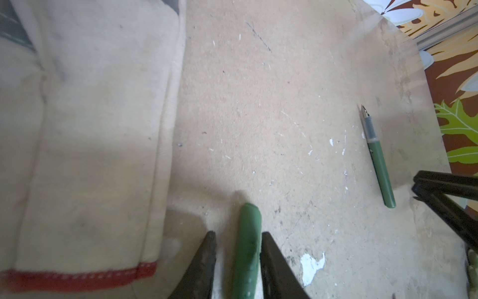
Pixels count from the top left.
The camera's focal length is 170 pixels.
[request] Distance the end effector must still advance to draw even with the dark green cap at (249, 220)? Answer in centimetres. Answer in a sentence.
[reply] Along the gripper's pointing direction, the dark green cap at (249, 220) lies ahead of the fingertips by 1.0 cm.
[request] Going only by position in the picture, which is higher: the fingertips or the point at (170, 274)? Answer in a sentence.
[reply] The fingertips are higher in the picture.
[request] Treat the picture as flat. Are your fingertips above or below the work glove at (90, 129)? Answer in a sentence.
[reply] In the picture, the fingertips are below the work glove at (90, 129).
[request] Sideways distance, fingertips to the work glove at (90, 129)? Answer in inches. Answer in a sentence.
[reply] To line the gripper up with the work glove at (90, 129), it needs to move 2.4 in to the left.
